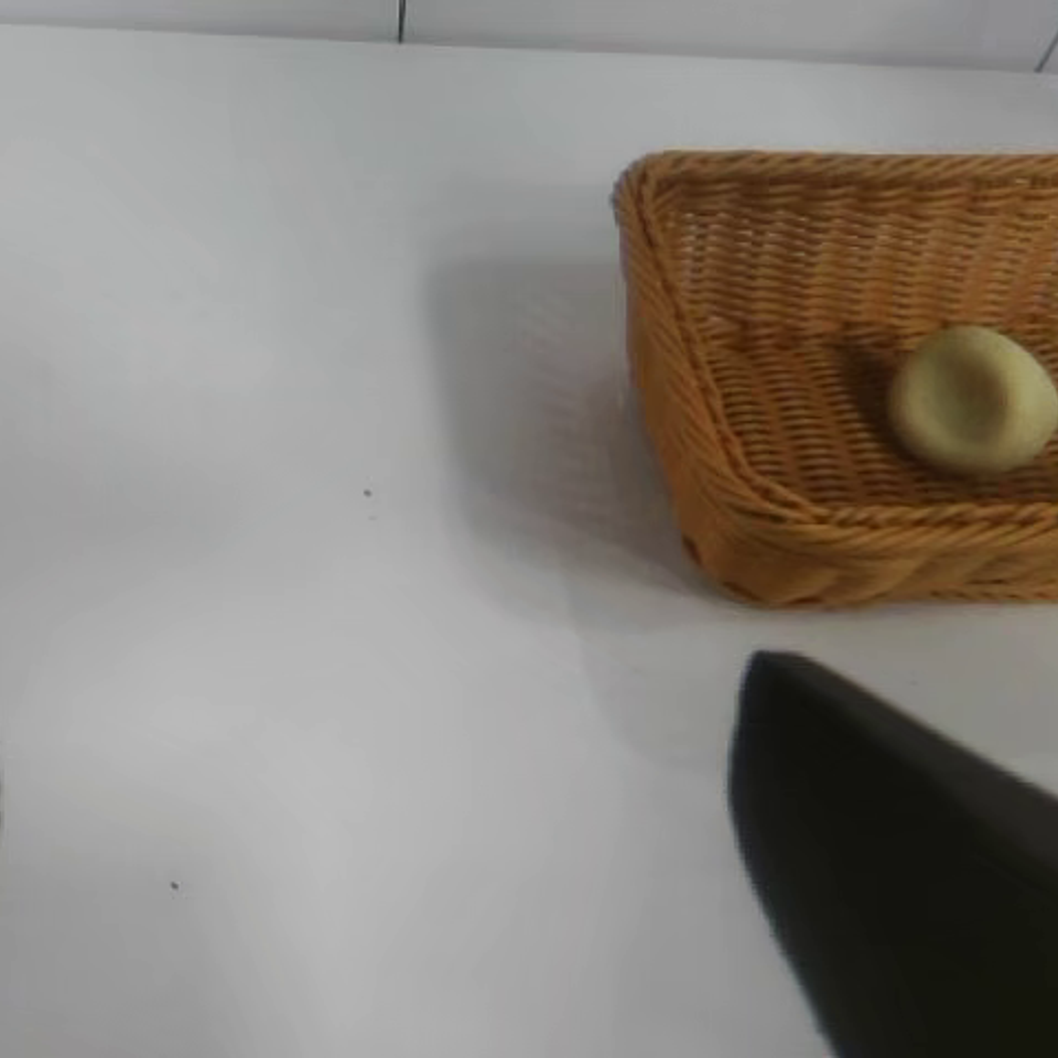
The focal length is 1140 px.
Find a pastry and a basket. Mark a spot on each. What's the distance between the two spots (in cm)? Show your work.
Pastry: pixel (975, 397), depth: about 44.7 cm
Basket: pixel (695, 422), depth: about 37.5 cm
Difference across the image: about 12.9 cm
Depth difference = 44.7 - 37.5 = 7.2 cm
Total distance = sqrt(difference across the image^2 + depth difference^2) = sqrt(12.9^2 + 7.2^2) = 14.8 cm
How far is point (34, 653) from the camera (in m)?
0.403
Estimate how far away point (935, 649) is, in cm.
42.6
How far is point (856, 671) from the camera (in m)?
0.417
